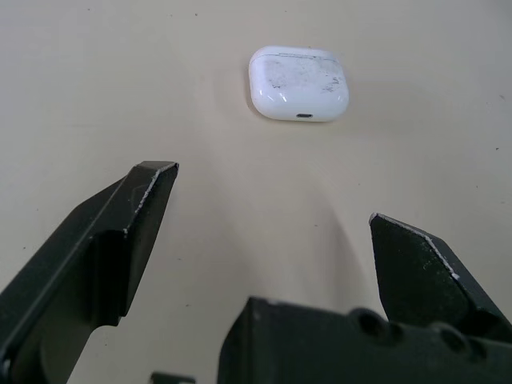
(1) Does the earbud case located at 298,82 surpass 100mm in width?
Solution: No.
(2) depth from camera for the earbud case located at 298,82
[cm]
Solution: 13.9cm.
